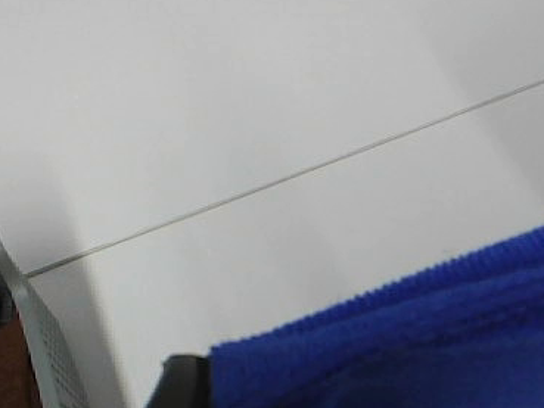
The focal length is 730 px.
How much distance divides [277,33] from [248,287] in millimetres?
307

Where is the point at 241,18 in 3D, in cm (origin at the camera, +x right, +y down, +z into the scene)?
(-3.5, -20.7, 81.8)

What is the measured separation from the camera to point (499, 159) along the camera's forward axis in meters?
0.69

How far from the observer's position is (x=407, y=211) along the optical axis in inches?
26.40

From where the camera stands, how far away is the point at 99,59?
0.80 m

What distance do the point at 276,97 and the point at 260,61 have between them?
55 mm

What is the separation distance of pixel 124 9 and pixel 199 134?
213mm

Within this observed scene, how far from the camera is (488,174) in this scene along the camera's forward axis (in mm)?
685

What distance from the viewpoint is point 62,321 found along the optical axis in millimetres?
637

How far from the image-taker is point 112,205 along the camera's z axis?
2.291 ft

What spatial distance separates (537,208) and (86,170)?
42.4 centimetres

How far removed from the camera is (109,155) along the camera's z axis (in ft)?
2.40

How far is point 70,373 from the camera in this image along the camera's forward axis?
1.809 feet

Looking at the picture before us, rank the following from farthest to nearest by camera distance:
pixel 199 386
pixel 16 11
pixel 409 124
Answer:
pixel 16 11, pixel 409 124, pixel 199 386

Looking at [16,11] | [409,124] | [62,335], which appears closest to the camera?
[62,335]

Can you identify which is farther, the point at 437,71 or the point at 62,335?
the point at 437,71

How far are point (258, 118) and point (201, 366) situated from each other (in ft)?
2.10

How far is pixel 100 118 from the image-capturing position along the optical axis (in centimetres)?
75.8

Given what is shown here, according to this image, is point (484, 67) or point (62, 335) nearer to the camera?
point (62, 335)

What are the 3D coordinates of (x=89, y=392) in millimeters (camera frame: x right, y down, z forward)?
(-154, 159, 600)

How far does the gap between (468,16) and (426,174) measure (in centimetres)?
20.4

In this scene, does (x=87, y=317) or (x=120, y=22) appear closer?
(x=87, y=317)

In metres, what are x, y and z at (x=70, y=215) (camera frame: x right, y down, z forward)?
(-0.197, 0.011, 0.696)
